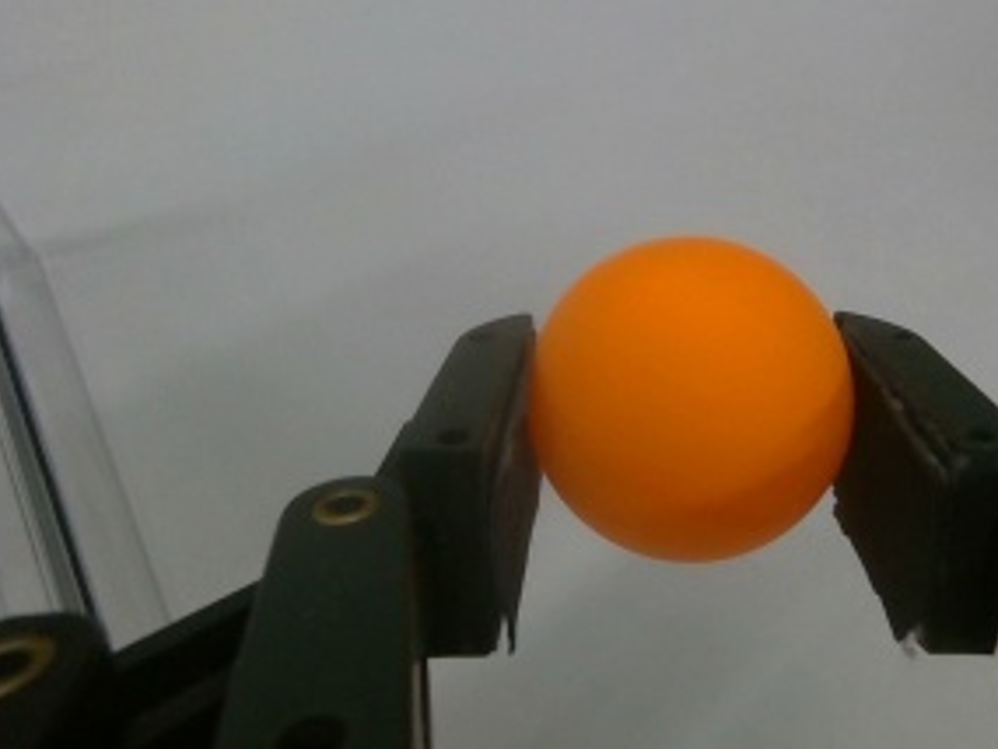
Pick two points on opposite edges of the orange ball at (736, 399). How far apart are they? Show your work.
Physical size: about 3.5 cm
Opposite edges: (534, 399), (852, 399)
Size in pixels = 852 - 534 = 318 px
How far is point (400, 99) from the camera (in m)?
0.255
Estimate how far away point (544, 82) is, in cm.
27.7
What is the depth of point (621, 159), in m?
0.267
